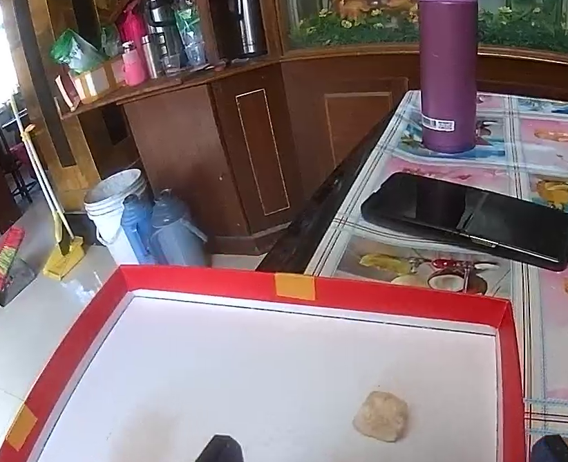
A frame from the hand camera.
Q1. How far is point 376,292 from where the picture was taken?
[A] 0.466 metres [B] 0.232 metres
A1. B

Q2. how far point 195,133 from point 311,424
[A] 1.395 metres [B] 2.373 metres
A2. A

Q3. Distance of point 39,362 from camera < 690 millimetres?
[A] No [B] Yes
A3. A

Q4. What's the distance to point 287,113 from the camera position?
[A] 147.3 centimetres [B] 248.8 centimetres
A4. A

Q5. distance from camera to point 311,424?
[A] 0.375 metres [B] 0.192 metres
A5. B

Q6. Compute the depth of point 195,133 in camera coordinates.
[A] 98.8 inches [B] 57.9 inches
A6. B

